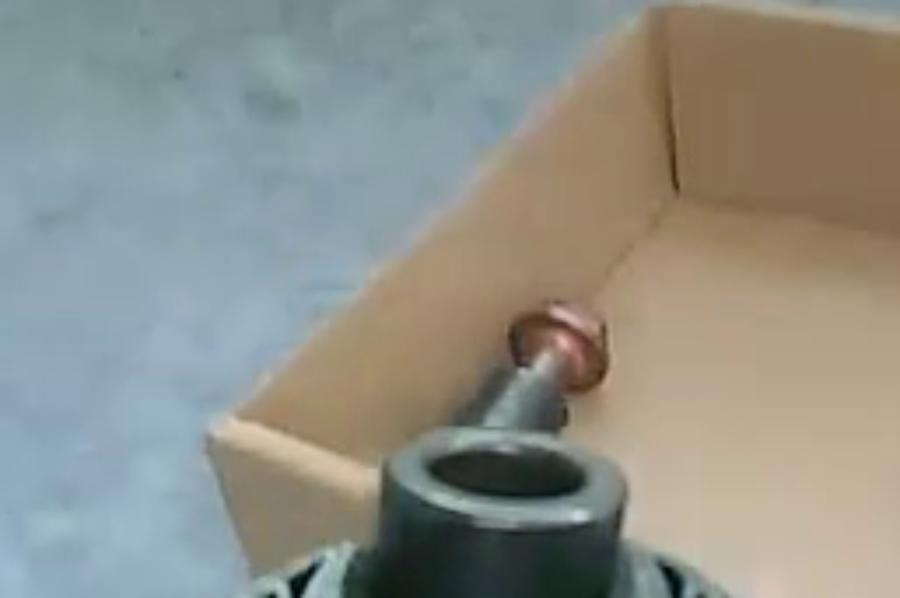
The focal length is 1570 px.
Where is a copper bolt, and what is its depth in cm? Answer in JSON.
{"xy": [558, 337], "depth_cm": 30.7}
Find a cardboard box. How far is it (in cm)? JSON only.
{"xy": [838, 232], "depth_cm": 34.6}
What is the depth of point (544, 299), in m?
0.32
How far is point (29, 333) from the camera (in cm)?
36.0
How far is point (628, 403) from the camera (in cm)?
31.1
